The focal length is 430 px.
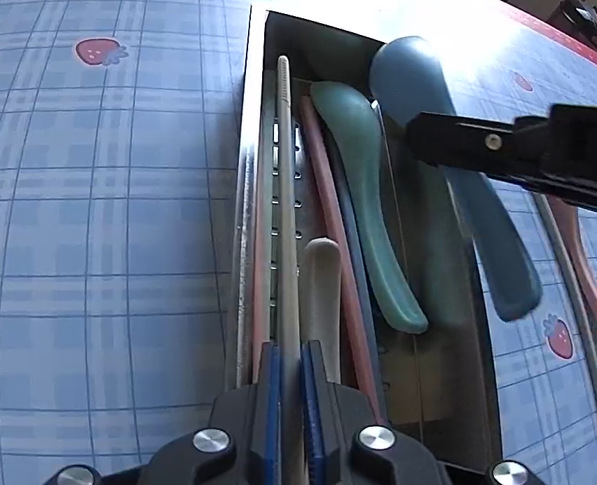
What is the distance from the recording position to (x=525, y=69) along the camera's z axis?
36.9 centimetres

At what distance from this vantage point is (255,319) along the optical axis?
11.9 cm

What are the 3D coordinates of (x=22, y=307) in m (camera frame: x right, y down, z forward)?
(-0.102, 0.023, 0.135)

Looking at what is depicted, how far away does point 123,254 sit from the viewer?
6.21 inches

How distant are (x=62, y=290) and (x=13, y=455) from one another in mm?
65

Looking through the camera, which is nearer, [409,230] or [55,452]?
[55,452]

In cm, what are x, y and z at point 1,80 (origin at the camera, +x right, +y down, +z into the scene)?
(-15.2, -8.5, 17.3)

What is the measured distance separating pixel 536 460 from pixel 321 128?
20.2 centimetres

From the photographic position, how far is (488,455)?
0.126 m

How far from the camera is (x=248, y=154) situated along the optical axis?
0.146 meters

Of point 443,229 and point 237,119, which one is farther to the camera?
point 237,119

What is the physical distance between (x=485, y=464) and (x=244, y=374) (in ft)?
0.297

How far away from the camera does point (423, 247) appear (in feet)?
0.613

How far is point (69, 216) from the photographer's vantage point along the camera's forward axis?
15.7 cm

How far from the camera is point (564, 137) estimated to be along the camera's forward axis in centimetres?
8.9

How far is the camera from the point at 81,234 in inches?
6.11

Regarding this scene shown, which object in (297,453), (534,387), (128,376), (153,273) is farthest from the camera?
(534,387)

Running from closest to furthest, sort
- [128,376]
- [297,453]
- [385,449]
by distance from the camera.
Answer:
[385,449]
[297,453]
[128,376]

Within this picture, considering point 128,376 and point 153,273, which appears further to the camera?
point 153,273

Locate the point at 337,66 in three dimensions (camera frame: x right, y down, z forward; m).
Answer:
(0.022, -0.098, 0.227)

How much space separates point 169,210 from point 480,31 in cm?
36.6

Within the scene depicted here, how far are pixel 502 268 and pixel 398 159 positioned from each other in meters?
0.107

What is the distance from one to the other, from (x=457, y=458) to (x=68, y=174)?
0.633 ft
